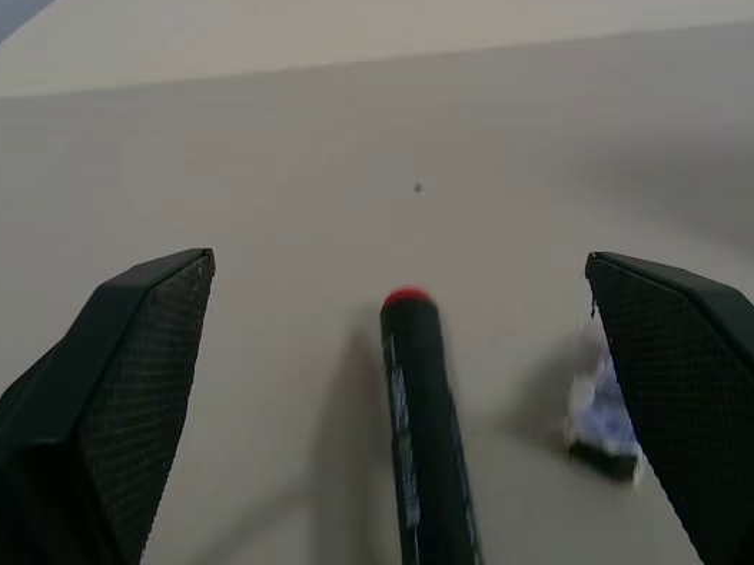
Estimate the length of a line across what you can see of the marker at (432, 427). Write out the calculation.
Real size ≈ 1.7 cm
Edges: (392, 433), (458, 424)
Apparent size = √((458 − 392)² + (433 − 424)²) = 67 px
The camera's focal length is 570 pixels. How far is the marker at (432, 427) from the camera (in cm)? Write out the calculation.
Distance from the camera = focal length × real size / apparent size = 570 × 1.7 / 67 = 14.5 cm
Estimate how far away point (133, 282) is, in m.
0.078
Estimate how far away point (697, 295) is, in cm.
7.4
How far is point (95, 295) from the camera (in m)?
0.075
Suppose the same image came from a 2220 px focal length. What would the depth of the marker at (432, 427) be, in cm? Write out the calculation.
Distance from the camera = focal length × real size / apparent size = 2220 × 1.7 / 67 = 56.3 cm
